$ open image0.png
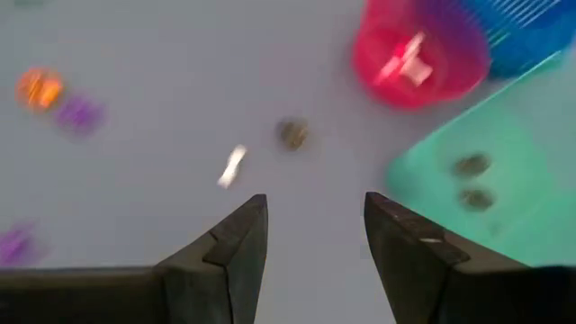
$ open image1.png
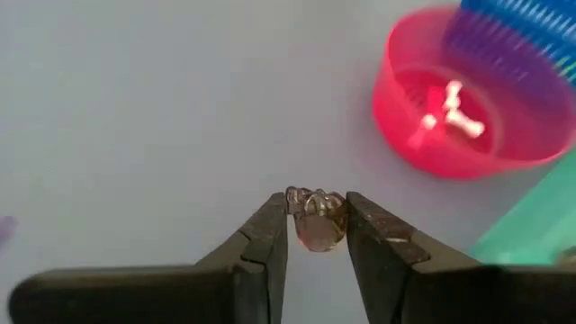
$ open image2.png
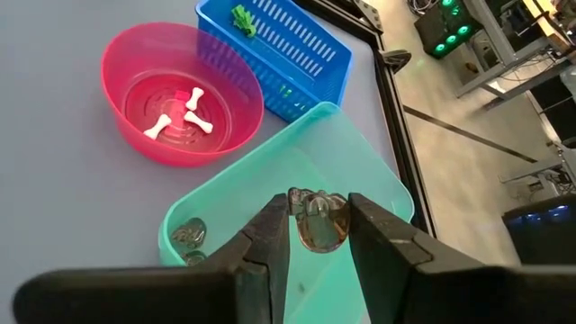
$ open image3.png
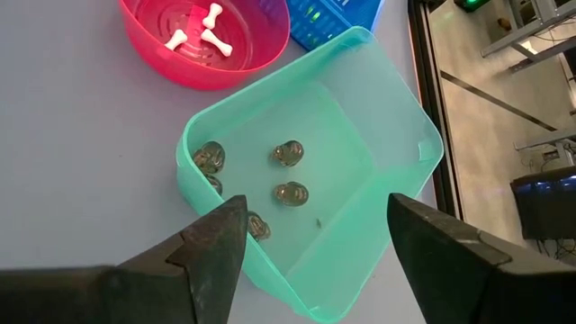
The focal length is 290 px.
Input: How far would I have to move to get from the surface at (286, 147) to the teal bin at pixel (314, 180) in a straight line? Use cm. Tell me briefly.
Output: About 4.4 centimeters.
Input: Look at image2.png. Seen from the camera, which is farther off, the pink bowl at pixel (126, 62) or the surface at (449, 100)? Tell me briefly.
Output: My answer is the surface at (449, 100).
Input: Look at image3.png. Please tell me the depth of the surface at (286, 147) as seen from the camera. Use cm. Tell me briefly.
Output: Approximately 22.1 centimeters.
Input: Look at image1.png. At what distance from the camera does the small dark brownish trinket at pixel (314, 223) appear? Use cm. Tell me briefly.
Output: 9.5 centimeters from the camera.
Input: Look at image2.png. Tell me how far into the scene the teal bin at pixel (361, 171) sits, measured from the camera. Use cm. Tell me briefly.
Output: Looks like 27.7 centimeters.
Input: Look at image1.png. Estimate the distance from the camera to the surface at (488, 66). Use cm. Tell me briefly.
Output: The surface at (488, 66) sits about 21.3 centimeters away.
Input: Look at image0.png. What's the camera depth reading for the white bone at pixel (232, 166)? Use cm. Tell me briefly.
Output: The depth is 22.2 centimeters.
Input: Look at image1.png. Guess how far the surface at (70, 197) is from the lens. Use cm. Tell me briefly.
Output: Estimated at 15.0 centimeters.
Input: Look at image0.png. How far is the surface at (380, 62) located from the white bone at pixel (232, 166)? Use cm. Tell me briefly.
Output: My estimate is 17.4 centimeters.
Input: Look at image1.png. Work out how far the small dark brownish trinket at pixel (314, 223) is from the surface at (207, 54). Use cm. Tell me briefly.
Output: About 16.0 centimeters, straight-line.
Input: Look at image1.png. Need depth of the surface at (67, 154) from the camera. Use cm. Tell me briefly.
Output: It's roughly 16.0 centimeters from the lens.
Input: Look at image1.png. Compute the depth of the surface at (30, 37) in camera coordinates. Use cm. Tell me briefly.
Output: Roughly 19.2 centimeters from the viewpoint.
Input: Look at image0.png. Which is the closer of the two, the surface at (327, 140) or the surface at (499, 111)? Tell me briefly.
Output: the surface at (327, 140)
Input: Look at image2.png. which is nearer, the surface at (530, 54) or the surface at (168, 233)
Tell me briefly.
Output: Looks like the surface at (168, 233).
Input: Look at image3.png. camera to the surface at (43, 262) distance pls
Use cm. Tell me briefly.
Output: 14.4 centimeters, roughly.
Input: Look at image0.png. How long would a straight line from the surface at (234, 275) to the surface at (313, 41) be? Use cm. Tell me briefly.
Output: About 25.2 centimeters apart.
